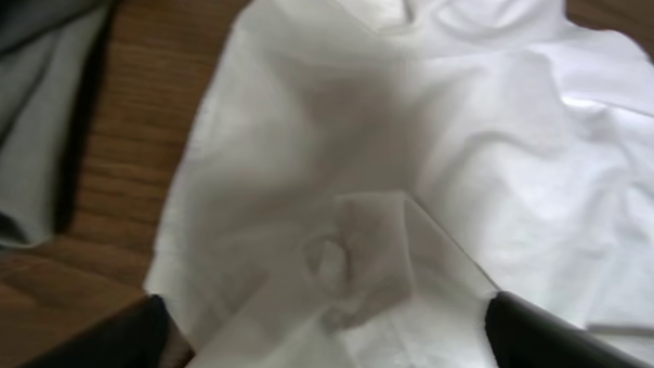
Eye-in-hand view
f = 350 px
Operator: Could you tell me how far apart the spot at column 505, row 14 and the spot at column 548, row 248 really are? In mm, please. Reply in plain English.
Robot: Straight-line distance, the spot at column 505, row 14 to the spot at column 548, row 248: 159 mm.
Operator: Is it the case that the spot at column 329, row 227 is closer to the camera than the spot at column 640, row 71?
Robot: yes
Operator: Is the spot at column 505, row 14 set back farther from the camera than the spot at column 196, row 144?
Robot: yes
Operator: Relative to the camera, is the spot at column 548, row 248 nearer than the spot at column 0, row 198?
Robot: no
